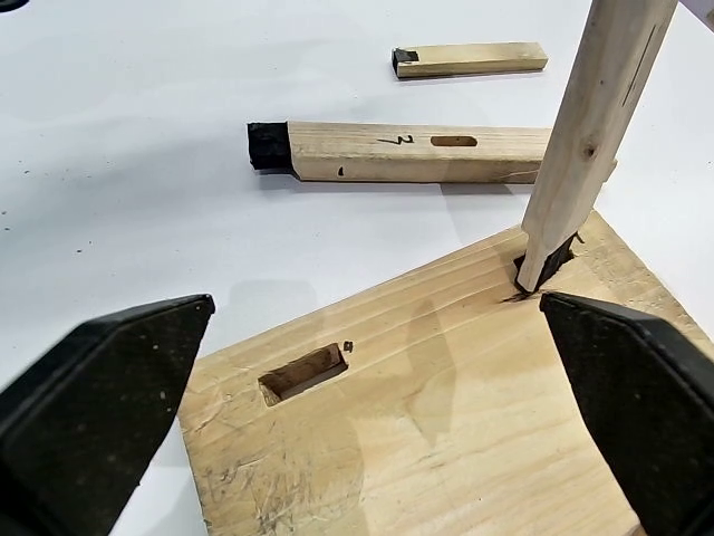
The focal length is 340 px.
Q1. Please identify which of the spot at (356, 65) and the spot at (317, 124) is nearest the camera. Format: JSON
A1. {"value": "spot at (317, 124)"}

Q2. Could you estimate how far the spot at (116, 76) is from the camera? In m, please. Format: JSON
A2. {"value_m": 0.250}

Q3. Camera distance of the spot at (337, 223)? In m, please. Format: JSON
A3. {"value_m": 0.206}

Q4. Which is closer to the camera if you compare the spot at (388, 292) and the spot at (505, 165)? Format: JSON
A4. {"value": "spot at (388, 292)"}

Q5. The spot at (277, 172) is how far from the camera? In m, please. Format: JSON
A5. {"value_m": 0.219}

